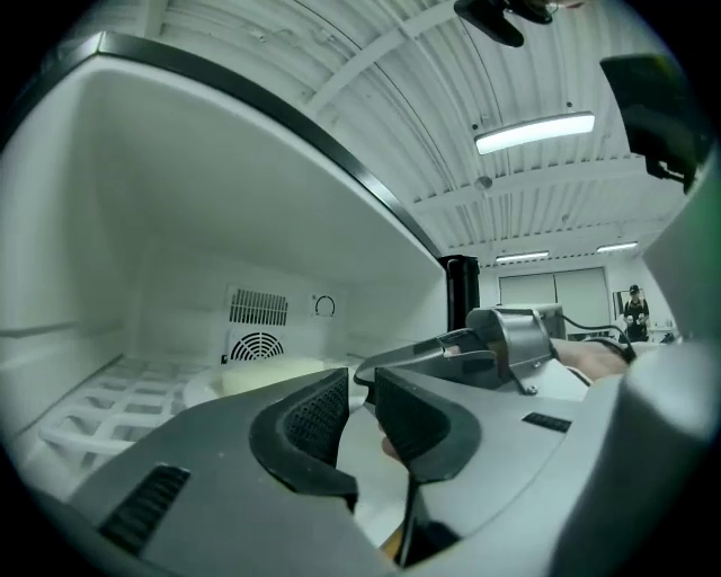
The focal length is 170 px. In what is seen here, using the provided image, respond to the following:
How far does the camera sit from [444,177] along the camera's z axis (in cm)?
230.1

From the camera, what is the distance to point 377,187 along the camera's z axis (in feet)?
0.58

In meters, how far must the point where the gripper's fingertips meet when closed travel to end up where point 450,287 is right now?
0.27

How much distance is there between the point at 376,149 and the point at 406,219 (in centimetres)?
253.9

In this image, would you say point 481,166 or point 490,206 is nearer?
point 481,166

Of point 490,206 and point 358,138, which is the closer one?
point 358,138

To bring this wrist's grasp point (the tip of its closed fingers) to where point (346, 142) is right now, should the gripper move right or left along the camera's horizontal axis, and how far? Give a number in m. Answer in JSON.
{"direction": "left", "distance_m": 0.171}

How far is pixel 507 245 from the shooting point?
3823mm

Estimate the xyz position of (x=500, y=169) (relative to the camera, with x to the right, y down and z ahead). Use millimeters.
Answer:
(2153, -1831, 1854)

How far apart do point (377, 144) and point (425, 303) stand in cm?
253.5

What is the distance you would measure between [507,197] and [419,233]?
12.331ft

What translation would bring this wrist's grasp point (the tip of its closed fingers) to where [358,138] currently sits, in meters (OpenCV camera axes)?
(-0.024, -1.985, 1.657)

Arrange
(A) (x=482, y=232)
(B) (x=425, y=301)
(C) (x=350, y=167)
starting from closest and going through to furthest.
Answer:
(C) (x=350, y=167)
(B) (x=425, y=301)
(A) (x=482, y=232)

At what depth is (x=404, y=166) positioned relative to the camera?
221.7 cm

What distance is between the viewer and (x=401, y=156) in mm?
2035

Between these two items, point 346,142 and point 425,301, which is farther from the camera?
point 346,142

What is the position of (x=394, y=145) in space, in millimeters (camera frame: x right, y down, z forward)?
(468, -1928, 1884)

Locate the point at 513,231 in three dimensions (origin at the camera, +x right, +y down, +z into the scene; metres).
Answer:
(3.874, -1.455, 3.356)

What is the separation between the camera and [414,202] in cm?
298.0

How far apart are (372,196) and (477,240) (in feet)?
17.16

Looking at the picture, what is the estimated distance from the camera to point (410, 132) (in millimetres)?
1649

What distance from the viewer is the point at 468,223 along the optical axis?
3427 millimetres

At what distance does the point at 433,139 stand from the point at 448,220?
2.06 metres

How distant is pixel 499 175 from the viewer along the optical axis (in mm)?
1964

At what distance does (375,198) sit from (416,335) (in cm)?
24.1

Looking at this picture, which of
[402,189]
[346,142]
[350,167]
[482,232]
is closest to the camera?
[350,167]
